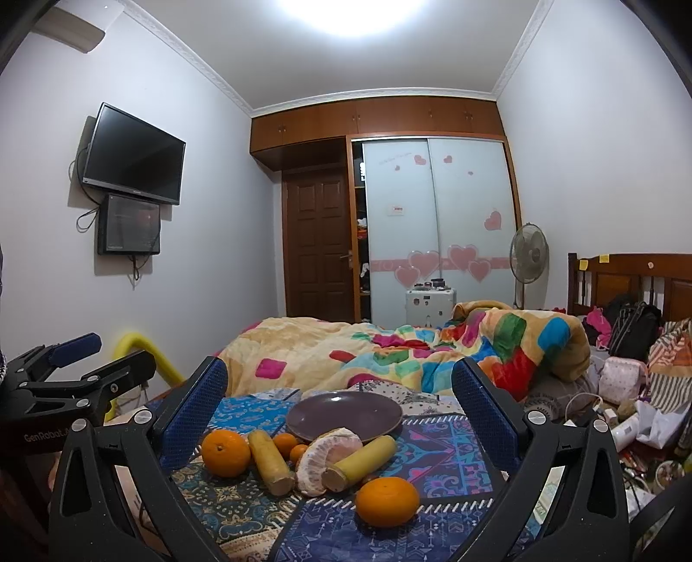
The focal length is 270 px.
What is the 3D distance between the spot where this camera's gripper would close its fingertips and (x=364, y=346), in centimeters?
90.5

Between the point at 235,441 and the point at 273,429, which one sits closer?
the point at 235,441

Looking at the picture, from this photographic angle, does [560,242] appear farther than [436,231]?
No

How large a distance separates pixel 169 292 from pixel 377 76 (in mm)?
2443

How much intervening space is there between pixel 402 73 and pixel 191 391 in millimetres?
2664

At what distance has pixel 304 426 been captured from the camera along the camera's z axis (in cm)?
40.7

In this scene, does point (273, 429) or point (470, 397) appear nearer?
point (470, 397)

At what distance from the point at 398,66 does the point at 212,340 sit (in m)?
2.744

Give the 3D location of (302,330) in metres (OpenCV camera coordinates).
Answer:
(-0.147, 0.177, 1.071)

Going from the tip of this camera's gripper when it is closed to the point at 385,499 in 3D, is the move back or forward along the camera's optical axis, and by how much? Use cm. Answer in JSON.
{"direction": "forward", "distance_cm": 6.1}

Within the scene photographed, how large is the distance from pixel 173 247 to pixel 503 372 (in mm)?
1803

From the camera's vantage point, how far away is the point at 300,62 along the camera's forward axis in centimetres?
162.1

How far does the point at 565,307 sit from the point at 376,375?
159.0 centimetres

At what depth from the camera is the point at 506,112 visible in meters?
1.736

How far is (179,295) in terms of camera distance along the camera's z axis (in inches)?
59.78

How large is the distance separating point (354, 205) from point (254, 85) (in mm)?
1529

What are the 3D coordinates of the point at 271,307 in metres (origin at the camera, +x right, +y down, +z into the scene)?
(-0.753, 0.231, 2.968)

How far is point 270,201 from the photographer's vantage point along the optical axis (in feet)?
9.820

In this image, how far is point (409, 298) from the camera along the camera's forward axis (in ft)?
6.302

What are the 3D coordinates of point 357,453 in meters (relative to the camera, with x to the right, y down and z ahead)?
(0.024, 0.208, 0.286)

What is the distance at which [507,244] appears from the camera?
2018mm

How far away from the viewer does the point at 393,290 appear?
7.465 feet

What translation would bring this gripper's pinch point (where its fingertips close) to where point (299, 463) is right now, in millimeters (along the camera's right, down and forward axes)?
(-49, 179, 144)

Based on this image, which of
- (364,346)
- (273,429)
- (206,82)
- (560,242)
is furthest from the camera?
(206,82)

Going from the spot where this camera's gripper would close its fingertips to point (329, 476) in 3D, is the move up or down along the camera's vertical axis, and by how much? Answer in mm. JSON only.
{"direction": "down", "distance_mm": 181}

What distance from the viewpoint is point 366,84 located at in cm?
198.9

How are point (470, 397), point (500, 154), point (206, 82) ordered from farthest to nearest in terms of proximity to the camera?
1. point (500, 154)
2. point (206, 82)
3. point (470, 397)
